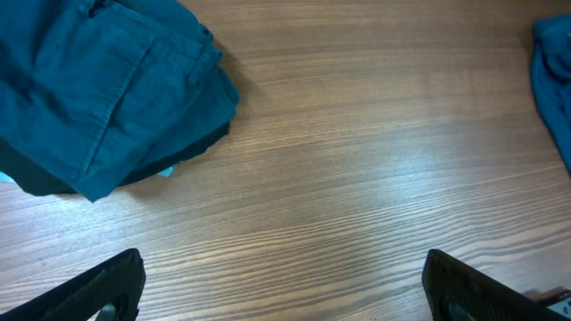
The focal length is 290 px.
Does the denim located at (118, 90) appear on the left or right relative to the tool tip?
Left
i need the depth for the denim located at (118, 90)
29.1 centimetres
